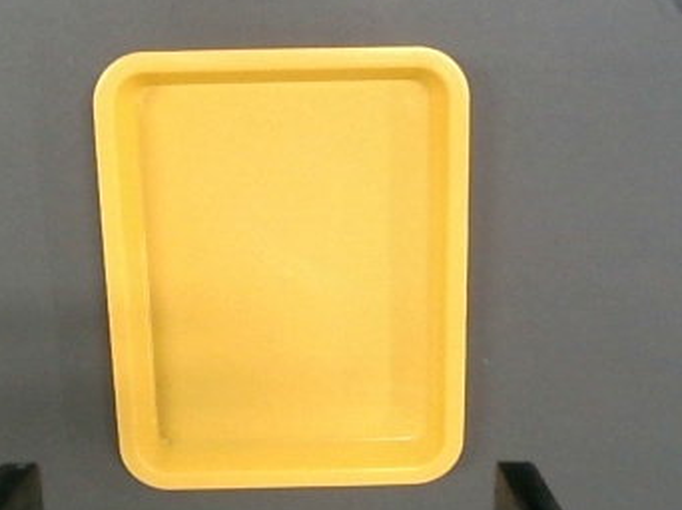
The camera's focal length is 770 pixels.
Operator: Tell me how far into the scene pixel 435,287 sits, measured from the camera. Measure in metres. Roughly is fine. Digits only.
Robot: 0.60
Operator: Please report the distance between the lens and pixel 50,246. Measure in metres. Roughly is fine. Digits only.
Robot: 0.59
Operator: I want to know how far pixel 276,445 is from pixel 435,287. Measure in metres. Roughly is fine. Digits only.
Robot: 0.18
